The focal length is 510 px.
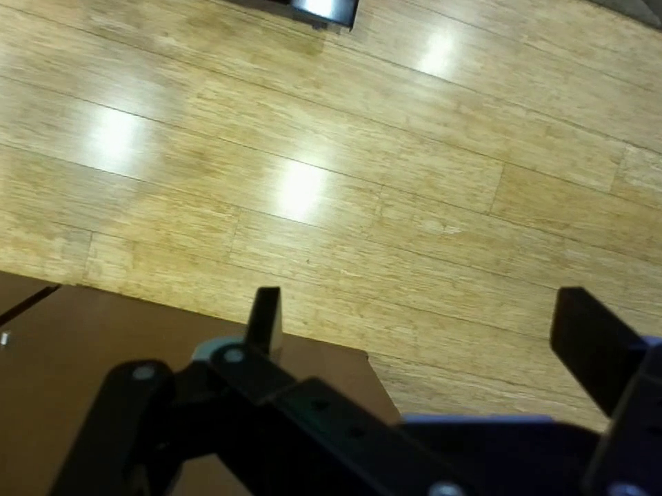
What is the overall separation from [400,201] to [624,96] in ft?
2.093

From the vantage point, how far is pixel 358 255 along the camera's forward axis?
126.5cm

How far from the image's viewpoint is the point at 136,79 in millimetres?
1105

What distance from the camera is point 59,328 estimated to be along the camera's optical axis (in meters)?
0.886

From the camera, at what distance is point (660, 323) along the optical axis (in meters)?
1.473

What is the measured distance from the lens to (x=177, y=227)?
1174mm

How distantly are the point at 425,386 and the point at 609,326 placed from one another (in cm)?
130.7

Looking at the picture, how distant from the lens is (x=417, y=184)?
125.8 centimetres

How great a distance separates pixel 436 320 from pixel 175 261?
2.245 feet

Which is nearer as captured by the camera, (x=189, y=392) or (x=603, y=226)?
(x=189, y=392)

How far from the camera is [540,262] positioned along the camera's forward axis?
136.2 cm

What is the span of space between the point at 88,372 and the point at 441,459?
800 mm

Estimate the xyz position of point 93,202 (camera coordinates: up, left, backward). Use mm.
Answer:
(102, 537, -1133)

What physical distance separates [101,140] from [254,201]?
0.361 m

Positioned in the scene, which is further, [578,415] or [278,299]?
[578,415]

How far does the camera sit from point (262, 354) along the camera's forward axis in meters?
0.117

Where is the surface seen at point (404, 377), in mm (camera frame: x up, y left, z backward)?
(-347, -196, -1356)

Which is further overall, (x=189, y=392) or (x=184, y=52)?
(x=184, y=52)

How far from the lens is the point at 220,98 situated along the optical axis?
114.1cm

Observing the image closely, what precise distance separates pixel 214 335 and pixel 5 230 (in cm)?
52.4

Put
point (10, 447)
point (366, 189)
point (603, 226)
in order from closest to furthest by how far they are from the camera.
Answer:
point (10, 447) < point (366, 189) < point (603, 226)

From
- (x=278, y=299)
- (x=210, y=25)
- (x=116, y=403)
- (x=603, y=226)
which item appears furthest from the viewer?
(x=603, y=226)

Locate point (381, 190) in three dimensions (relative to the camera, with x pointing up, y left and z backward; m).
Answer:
(0.142, -0.124, -1.244)
